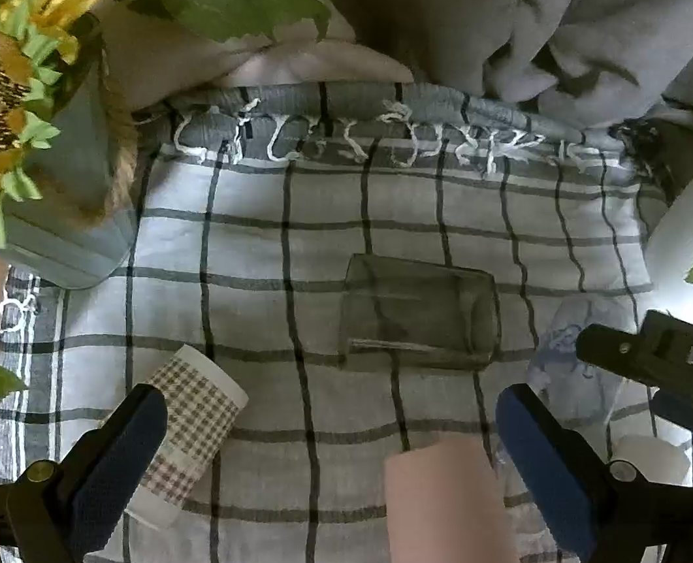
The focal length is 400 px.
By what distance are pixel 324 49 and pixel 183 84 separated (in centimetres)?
12.2

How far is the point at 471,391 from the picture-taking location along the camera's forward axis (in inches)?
10.35

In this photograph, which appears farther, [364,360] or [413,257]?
[413,257]

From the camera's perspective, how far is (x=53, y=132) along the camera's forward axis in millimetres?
77

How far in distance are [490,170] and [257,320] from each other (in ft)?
0.780

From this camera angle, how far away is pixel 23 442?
0.676ft

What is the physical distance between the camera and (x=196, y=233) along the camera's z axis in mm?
289

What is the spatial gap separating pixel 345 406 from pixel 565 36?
32.4cm

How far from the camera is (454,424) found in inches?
9.94

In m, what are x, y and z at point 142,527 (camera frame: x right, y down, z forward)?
(-0.130, 0.161, 0.200)

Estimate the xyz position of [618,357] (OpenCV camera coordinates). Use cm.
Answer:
(11.6, 3.3, 14.0)

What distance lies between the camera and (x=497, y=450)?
0.247 meters

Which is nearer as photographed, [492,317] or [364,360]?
[492,317]

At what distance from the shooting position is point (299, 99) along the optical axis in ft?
0.981

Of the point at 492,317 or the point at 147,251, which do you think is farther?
the point at 147,251

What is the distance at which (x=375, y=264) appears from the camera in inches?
11.57

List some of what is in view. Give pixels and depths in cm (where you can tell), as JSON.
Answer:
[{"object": "patterned paper cup", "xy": [189, 433], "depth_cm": 18.6}, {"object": "pink cup", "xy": [450, 534], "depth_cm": 16.8}, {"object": "smoky glass", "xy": [417, 311]}]

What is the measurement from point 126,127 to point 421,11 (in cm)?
22.2
